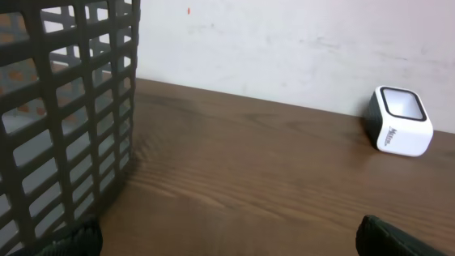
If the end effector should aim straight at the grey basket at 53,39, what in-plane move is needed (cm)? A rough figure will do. 10 to the left / 6 up
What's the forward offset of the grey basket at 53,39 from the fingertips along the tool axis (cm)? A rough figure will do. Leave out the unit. 8
